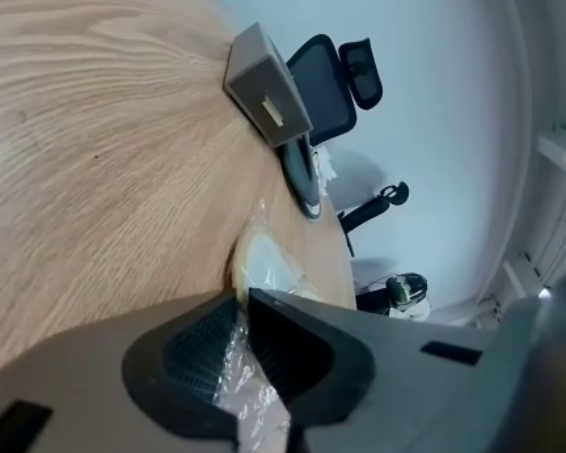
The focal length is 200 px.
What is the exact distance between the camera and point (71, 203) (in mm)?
46

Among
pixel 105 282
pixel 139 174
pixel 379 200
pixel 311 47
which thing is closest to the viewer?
pixel 105 282

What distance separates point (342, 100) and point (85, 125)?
3.502ft

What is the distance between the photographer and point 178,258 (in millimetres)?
91

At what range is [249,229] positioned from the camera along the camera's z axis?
15.4cm

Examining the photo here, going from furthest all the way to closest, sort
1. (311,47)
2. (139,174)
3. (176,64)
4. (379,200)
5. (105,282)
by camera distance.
(379,200)
(311,47)
(176,64)
(139,174)
(105,282)

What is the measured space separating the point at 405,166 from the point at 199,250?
5.928 ft

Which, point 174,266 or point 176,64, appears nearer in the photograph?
point 174,266

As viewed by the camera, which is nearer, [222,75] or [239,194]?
[239,194]

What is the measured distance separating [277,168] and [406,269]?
2.665 metres

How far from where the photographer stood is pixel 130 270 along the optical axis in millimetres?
65

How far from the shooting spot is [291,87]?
0.657 feet

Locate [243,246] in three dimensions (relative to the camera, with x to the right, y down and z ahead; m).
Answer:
(-0.028, 0.015, 0.139)

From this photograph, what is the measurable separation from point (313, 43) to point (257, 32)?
1.867 feet

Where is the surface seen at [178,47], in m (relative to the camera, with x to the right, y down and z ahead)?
(-0.091, -0.168, 0.123)

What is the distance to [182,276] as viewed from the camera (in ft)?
0.297

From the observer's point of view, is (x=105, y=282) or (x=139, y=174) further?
(x=139, y=174)

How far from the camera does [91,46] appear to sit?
0.047 meters

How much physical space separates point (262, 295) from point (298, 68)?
878 mm

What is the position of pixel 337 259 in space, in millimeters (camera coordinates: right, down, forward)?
(150, 93, 558)

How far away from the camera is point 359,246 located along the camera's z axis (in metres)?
2.128

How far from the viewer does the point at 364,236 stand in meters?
2.024

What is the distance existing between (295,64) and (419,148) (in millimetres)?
1253
